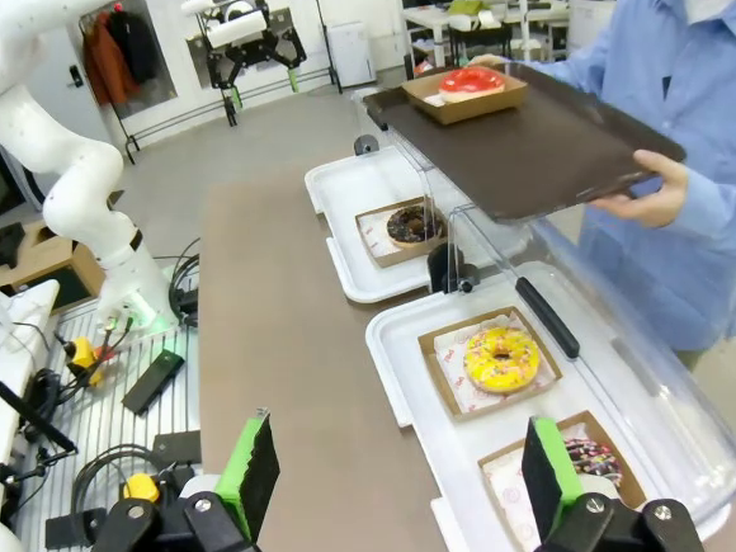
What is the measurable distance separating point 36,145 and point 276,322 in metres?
0.570

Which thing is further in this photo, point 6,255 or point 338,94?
point 338,94

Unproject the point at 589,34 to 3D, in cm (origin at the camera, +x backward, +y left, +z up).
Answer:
(-260.5, -149.6, 166.1)

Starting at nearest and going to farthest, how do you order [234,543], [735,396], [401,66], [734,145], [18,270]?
[234,543] → [734,145] → [735,396] → [18,270] → [401,66]

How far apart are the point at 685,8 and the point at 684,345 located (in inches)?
19.04

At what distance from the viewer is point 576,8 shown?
2559 mm

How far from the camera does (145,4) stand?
3.144 m

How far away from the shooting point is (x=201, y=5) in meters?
0.530

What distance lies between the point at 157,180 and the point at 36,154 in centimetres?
280.4

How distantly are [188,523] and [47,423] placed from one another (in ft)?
2.366

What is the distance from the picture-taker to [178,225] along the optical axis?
2.684 meters

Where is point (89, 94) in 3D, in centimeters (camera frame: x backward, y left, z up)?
(-313.4, 229.5, 152.0)

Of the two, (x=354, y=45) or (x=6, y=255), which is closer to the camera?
(x=6, y=255)

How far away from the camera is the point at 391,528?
443mm

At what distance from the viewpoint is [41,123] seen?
680 millimetres

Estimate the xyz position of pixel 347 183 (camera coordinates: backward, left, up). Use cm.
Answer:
(-96.6, 4.4, 19.6)

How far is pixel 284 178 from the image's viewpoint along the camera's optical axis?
1.043 metres

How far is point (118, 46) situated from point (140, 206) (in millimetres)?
1596

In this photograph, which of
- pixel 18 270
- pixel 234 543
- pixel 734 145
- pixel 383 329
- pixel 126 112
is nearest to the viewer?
pixel 234 543

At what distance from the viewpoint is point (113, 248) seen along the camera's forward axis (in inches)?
33.36

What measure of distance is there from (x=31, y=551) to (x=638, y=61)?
4.155 ft

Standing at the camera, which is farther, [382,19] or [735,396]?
[382,19]

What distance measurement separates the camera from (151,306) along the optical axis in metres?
0.949
